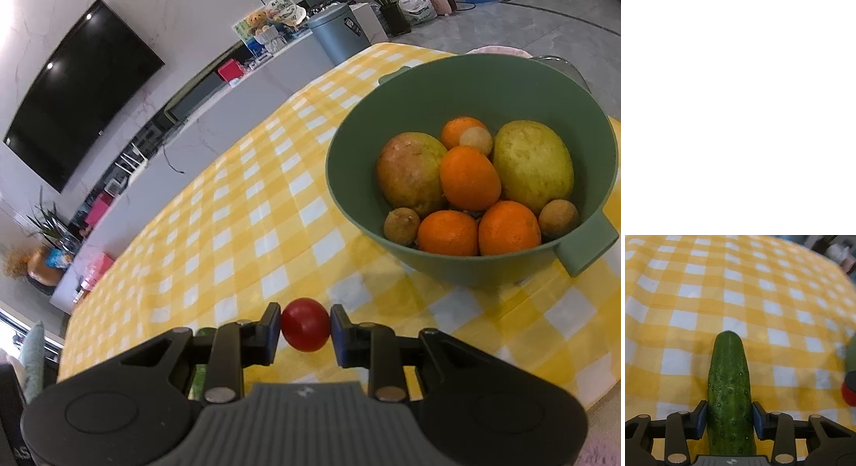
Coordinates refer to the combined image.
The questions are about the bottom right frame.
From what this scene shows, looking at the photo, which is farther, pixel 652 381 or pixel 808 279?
pixel 808 279

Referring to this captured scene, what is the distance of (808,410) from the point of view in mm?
198

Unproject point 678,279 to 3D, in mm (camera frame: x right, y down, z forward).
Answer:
(-87, -103, 239)

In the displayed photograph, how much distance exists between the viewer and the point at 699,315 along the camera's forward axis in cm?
21.5

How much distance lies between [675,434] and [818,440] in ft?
0.217

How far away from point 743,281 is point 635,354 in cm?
19.9

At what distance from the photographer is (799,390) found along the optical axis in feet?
0.685

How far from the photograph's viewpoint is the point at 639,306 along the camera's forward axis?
0.621 feet

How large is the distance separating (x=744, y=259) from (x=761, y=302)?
12.2 centimetres

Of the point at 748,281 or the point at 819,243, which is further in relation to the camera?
the point at 819,243

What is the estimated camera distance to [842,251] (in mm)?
1581

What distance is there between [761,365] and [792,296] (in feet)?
0.543

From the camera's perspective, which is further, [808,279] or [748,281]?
[808,279]

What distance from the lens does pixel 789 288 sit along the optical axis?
0.318 meters

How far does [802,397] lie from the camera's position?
0.206 metres

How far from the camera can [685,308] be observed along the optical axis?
214mm

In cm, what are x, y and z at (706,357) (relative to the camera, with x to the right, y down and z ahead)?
(-3.5, 0.7, 19.0)
